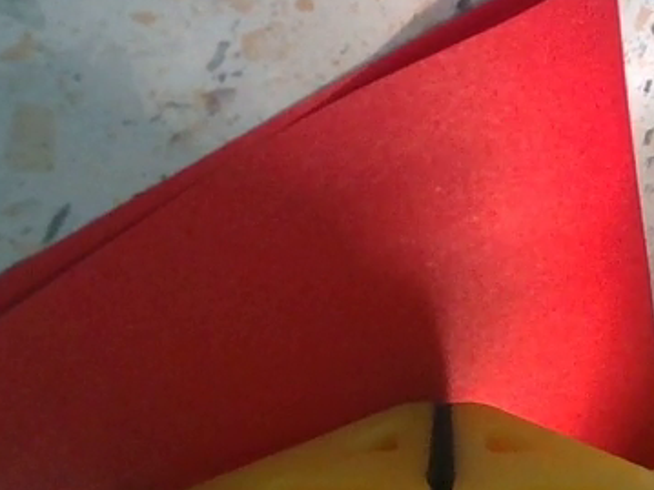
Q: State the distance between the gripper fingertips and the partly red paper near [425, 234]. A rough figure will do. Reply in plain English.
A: About 3 centimeters from the partly red paper near [425, 234].
